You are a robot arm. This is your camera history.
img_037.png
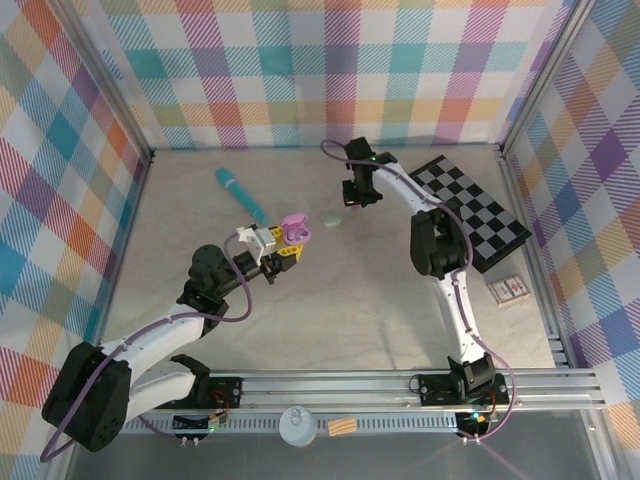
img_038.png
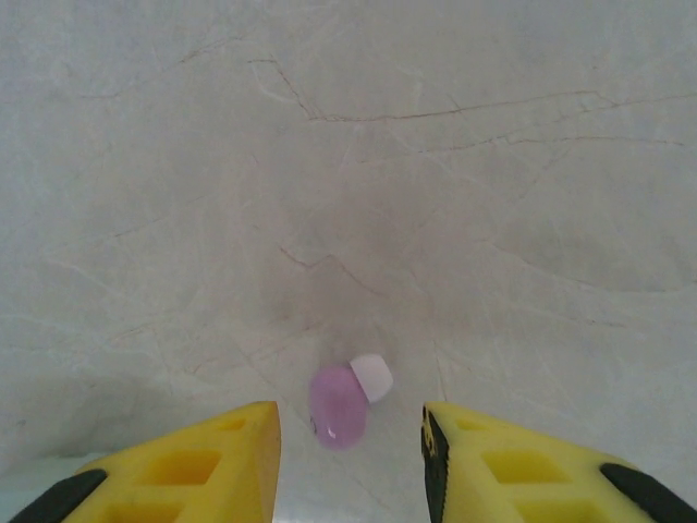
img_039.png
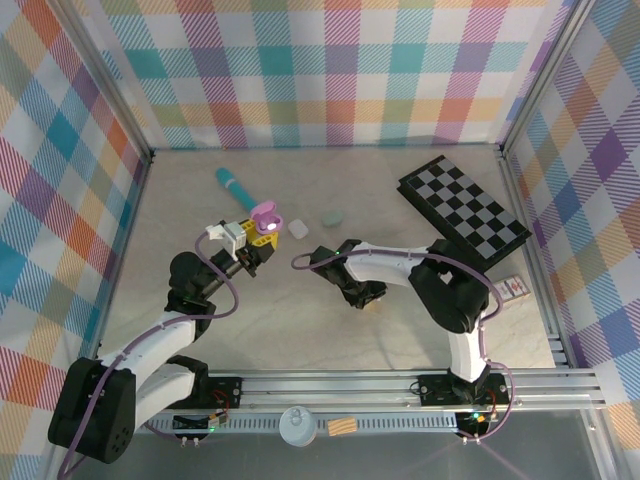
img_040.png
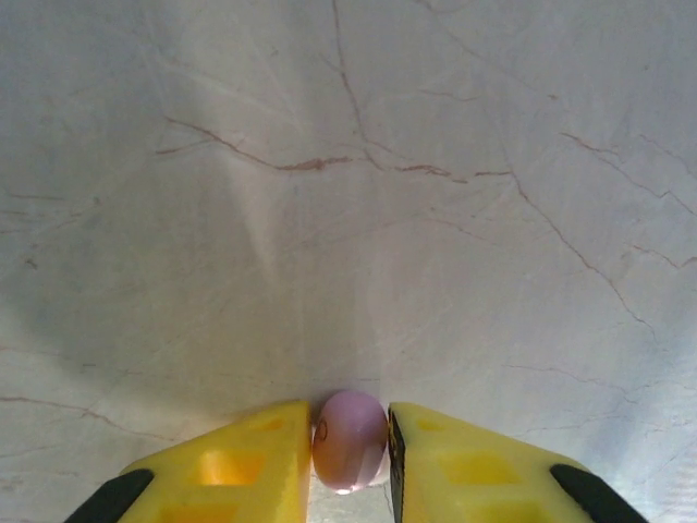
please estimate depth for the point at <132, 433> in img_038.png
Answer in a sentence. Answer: The distance between the lens and the point at <132, 433> in img_038.png is 12.6cm.
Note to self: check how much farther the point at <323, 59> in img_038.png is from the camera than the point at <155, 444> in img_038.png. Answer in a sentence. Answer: Taking the point at <155, 444> in img_038.png as the reference, the point at <323, 59> in img_038.png is farther away by 4.3cm.
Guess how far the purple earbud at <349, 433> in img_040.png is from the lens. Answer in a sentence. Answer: Seen from the camera, the purple earbud at <349, 433> in img_040.png lies at a depth of 8.5cm.
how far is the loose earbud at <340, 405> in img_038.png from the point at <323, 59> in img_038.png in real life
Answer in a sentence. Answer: distance from the point at <323, 59> in img_038.png to the loose earbud at <340, 405> in img_038.png is roughly 9.0cm
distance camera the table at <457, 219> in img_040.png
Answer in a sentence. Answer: The camera is separated from the table at <457, 219> in img_040.png by 9.0cm.
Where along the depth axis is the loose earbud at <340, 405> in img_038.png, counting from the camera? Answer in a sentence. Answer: The picture puts the loose earbud at <340, 405> in img_038.png at a depth of 10.7cm.
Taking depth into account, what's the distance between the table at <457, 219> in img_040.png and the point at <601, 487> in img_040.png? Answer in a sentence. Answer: The point at <601, 487> in img_040.png lies at a distance from the table at <457, 219> in img_040.png of about 5.3cm.
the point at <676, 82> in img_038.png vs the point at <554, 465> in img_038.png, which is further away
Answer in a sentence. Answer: Of the point at <676, 82> in img_038.png and the point at <554, 465> in img_038.png, the one with the larger depth is the point at <676, 82> in img_038.png.
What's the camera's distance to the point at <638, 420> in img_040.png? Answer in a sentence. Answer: The distance from the camera to the point at <638, 420> in img_040.png is 17.1cm.
